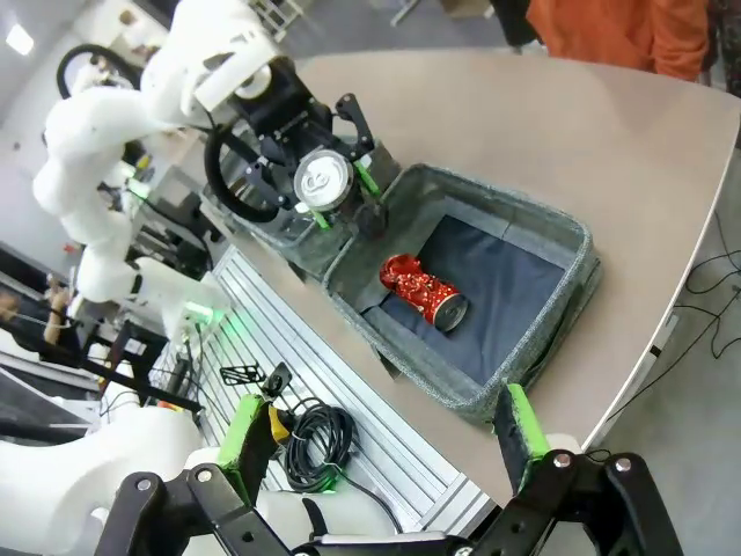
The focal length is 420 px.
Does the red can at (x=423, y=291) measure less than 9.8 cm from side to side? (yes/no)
yes
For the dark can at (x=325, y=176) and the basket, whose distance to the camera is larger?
From the camera's viewpoint, the farther of the dark can at (x=325, y=176) and the basket is the basket.
